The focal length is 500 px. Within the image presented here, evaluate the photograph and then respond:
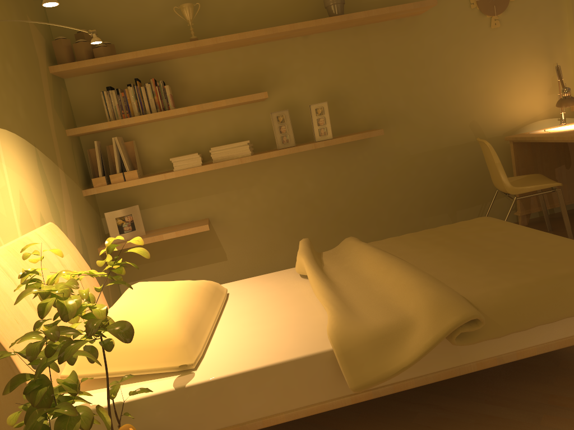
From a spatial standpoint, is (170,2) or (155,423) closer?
(155,423)

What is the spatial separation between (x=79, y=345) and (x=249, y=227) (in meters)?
2.81

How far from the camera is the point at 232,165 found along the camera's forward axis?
11.1 feet

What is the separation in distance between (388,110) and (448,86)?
511 mm

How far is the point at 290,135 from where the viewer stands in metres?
3.54

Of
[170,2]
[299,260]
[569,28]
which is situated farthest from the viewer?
[569,28]

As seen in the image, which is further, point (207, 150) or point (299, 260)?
point (207, 150)

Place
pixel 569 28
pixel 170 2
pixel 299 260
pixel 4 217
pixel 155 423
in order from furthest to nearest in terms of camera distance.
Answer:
pixel 569 28 → pixel 170 2 → pixel 299 260 → pixel 4 217 → pixel 155 423

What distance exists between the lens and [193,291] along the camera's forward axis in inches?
83.7

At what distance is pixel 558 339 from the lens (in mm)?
1765

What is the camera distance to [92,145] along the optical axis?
11.5 ft

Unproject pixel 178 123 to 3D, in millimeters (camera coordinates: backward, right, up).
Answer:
(-3578, -781, 660)

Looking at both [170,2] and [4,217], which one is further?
[170,2]

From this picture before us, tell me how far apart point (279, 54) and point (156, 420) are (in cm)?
275

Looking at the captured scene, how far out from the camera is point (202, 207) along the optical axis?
3.69 metres

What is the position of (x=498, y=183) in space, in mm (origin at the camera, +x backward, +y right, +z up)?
(-3348, 1421, 210)

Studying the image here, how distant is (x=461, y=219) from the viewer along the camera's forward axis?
4.00 m

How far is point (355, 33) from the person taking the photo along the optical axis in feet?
12.0

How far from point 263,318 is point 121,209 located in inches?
69.7

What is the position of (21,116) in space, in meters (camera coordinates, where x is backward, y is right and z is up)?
(-2.49, -1.33, 0.49)

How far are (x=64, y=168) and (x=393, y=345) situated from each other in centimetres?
229

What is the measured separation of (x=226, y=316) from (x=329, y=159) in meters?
1.94

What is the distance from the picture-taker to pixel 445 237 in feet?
8.26
